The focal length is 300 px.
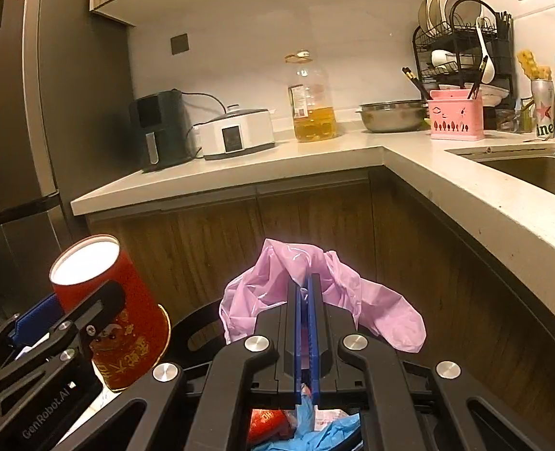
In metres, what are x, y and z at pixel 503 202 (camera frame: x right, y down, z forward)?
(0.218, -0.020, 0.226)

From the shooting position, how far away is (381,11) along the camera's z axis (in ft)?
3.275

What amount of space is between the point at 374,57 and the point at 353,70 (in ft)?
0.382

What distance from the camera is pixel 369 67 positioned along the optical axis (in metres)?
1.104

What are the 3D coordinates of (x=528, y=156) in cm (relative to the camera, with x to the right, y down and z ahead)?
(58.5, -15.8, 49.8)

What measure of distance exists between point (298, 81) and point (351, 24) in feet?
1.412

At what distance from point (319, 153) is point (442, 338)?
0.503 meters

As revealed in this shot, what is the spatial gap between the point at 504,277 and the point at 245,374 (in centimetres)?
30.8

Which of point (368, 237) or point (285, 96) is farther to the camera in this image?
point (285, 96)

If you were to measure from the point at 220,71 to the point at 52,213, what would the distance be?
896 mm

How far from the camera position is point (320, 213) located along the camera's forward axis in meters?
0.780

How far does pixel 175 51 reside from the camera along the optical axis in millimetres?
1154

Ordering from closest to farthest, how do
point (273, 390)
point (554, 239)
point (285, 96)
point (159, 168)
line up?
point (273, 390)
point (554, 239)
point (159, 168)
point (285, 96)

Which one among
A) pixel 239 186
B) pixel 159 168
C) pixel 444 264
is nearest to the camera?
pixel 444 264

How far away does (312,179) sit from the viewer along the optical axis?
0.751 metres

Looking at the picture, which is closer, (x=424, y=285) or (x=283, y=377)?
(x=283, y=377)

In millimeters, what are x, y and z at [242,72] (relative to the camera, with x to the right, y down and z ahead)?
(-162, -659, 1167)

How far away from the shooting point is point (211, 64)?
1.165 meters

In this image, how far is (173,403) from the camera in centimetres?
6.3

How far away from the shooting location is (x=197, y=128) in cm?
102.1

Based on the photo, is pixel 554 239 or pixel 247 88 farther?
pixel 247 88

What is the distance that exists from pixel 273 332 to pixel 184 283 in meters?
0.880

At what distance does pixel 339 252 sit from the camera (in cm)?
81.5
